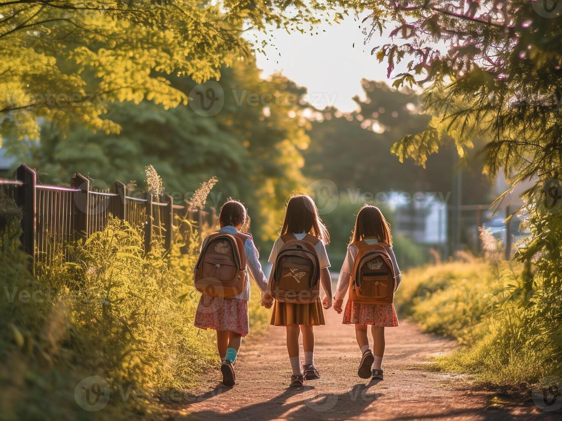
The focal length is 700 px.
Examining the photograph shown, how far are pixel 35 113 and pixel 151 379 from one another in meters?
9.38

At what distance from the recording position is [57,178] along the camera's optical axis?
20.7 metres

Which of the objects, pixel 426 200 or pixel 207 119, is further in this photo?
pixel 426 200

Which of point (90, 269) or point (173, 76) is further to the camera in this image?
point (173, 76)

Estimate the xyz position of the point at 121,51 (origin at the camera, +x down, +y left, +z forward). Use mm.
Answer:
(-2562, 2558, 11354)

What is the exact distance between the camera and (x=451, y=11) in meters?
5.91

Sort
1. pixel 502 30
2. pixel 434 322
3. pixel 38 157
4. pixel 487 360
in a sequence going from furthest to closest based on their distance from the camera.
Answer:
pixel 38 157 → pixel 434 322 → pixel 487 360 → pixel 502 30

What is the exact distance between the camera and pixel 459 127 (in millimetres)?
6610

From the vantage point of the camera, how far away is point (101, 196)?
308 inches

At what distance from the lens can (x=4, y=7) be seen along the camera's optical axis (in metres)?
10.5

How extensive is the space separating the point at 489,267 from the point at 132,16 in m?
6.51

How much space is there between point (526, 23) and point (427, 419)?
302 centimetres

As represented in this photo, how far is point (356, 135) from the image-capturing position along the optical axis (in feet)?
192

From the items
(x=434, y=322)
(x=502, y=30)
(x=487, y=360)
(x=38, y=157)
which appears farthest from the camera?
(x=38, y=157)

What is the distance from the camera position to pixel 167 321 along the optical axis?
6.92 m

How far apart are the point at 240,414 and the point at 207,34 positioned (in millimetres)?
5418

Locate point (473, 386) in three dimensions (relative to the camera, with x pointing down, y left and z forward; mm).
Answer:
(1585, -1730, 6285)

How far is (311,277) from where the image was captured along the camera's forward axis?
628 centimetres

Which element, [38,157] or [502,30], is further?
[38,157]

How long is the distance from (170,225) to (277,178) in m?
17.3

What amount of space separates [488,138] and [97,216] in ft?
13.7

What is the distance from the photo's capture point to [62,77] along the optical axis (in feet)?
39.9

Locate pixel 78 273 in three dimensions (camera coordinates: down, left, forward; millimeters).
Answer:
(589, 1883, 6561)
